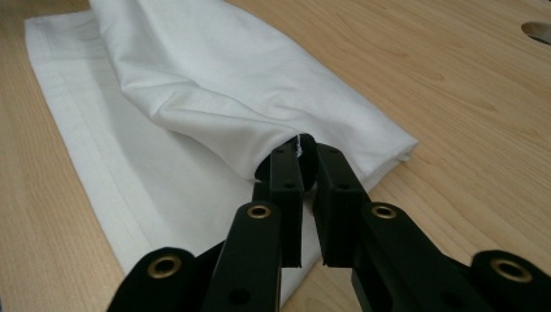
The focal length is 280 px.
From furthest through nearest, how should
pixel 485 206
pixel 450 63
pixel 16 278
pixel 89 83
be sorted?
pixel 450 63 > pixel 89 83 > pixel 485 206 > pixel 16 278

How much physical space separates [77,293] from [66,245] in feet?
0.098

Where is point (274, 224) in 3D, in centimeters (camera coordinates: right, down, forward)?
(0.0, 1.6, 6.8)

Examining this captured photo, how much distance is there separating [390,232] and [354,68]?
0.229 m

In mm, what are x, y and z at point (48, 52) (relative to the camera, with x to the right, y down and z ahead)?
(-215, -98, 266)

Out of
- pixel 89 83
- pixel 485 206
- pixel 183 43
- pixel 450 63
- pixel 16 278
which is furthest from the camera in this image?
pixel 450 63

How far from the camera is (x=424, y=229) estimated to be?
0.174 m

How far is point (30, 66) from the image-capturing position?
25.4cm

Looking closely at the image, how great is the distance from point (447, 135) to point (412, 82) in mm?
63

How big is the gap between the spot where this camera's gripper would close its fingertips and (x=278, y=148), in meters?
0.013

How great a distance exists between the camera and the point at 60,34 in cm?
28.4

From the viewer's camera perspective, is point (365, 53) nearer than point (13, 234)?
No

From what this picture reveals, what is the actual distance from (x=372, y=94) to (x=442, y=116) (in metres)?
0.059

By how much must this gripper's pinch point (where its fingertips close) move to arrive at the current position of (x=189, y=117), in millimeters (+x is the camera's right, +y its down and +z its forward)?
(-55, -27, 40)

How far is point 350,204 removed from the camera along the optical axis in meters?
0.076

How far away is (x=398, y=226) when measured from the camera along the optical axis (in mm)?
67

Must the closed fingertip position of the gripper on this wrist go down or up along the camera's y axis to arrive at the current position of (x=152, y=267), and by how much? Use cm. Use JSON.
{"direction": "down", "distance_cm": 1.6}

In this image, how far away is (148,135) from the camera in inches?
8.24

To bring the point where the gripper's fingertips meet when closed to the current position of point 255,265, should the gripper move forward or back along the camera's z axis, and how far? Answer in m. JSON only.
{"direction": "back", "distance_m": 0.057}

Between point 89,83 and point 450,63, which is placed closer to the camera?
point 89,83

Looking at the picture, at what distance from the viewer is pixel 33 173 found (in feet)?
0.620

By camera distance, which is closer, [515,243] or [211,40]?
[515,243]

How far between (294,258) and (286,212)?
1.4 centimetres

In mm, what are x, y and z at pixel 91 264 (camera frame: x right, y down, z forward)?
(-102, 61, 156)

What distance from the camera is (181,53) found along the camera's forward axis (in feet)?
0.708

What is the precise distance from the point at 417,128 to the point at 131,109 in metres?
0.228

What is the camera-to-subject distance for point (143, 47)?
0.667 feet
